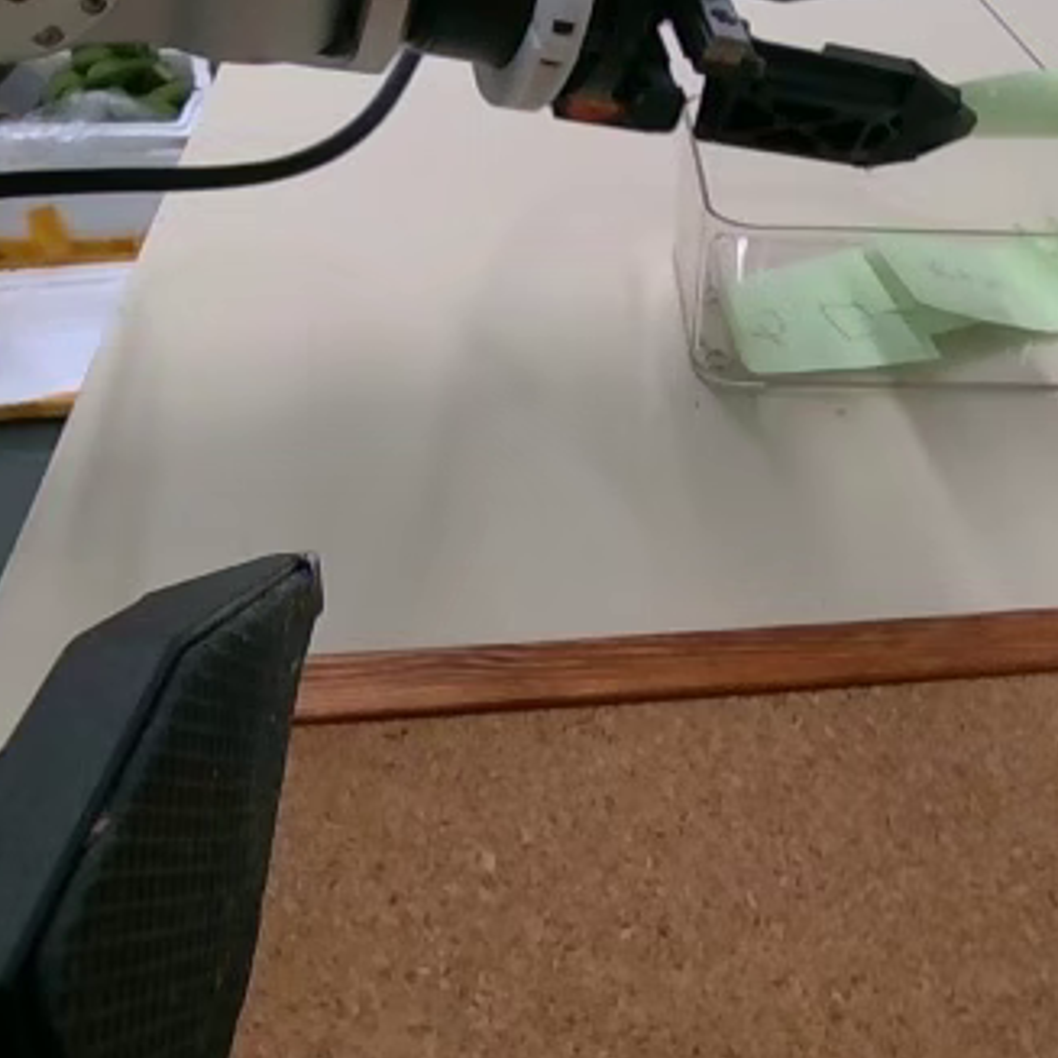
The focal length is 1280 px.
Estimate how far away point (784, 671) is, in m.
0.283
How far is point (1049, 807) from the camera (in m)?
0.257
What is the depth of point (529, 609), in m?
0.305
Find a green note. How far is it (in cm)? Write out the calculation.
Position in the image: (1040, 283)
Edge pixels: (990, 241), (990, 321)
Size in pixels = 321 − 241 = 80 px
Physical size ≈ 2.7 cm
Depth = focal length × physical size / size in pixels = 1280 × 2.7 / 80 = 43.2 cm
